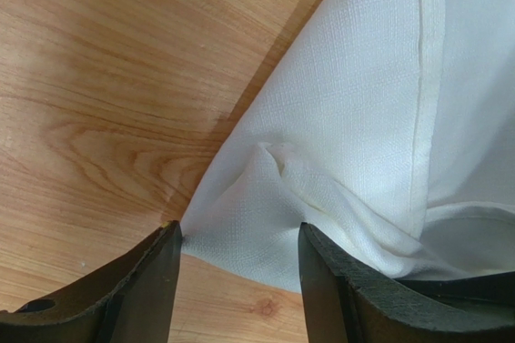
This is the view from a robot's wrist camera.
| fingertip distance (the white napkin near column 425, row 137) (millimetres) | 101 |
